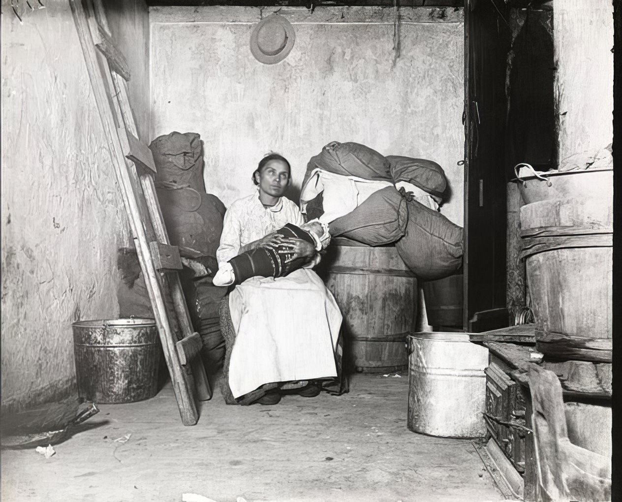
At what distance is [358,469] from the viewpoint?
2.51 meters

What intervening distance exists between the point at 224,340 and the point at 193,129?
2.30m

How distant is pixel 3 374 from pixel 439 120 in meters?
4.29

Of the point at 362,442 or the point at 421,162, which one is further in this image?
the point at 421,162

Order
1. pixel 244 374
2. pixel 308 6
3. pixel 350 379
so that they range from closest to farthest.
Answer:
pixel 244 374 → pixel 350 379 → pixel 308 6

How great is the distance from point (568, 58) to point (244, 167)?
397 cm

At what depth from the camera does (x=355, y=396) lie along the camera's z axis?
153 inches

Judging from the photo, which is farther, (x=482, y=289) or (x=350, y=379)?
(x=350, y=379)

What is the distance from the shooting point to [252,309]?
371 centimetres

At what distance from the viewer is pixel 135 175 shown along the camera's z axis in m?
3.61

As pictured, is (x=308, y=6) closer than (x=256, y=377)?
No

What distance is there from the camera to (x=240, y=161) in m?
5.69

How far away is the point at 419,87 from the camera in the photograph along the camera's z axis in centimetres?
569

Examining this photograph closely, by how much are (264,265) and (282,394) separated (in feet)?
2.83

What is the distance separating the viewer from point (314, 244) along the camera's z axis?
4082mm

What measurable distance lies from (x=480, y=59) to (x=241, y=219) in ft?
6.17

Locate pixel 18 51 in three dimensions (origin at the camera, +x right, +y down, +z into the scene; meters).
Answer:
(-1.53, -1.05, 3.14)

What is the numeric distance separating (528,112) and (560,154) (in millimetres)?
2883

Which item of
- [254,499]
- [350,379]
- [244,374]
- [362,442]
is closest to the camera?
[254,499]

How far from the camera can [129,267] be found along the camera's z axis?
4.32 m

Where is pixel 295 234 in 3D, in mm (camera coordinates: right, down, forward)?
(-106, -112, 3965)

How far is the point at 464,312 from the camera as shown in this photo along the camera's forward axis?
3.60 metres

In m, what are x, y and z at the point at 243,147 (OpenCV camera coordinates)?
(-0.64, -0.98, 5.69)
